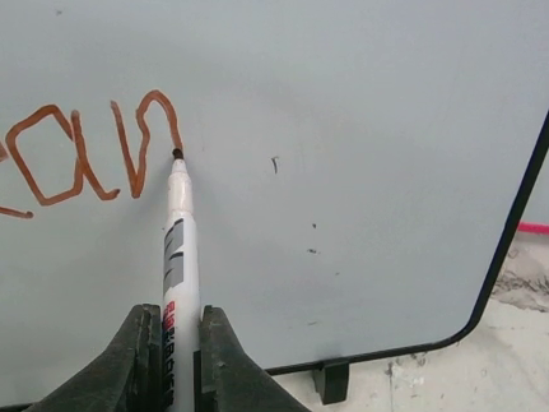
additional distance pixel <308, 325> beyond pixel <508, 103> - 1.9 in
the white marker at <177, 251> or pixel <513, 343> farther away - pixel <513, 343>
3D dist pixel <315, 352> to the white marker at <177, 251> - 5.7 in
